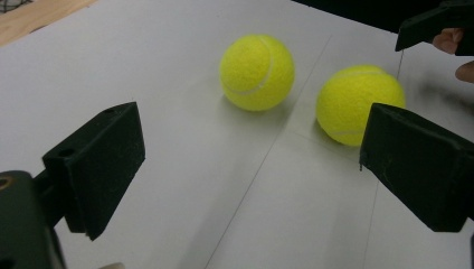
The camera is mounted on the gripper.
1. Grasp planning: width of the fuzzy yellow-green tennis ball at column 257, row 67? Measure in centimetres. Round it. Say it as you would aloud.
six centimetres
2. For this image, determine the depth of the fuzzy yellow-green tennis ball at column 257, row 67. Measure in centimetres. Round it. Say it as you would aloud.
nineteen centimetres
